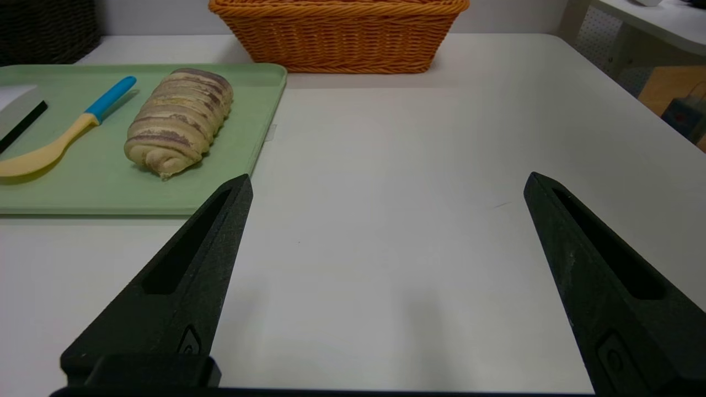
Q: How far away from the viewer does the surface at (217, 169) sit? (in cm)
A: 31cm
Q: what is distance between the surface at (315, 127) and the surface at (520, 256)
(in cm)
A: 22cm
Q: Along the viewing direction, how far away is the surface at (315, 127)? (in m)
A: 0.36m
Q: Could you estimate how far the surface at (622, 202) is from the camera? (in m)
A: 0.27m
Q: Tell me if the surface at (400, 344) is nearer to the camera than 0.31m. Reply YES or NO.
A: YES
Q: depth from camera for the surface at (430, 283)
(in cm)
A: 22cm
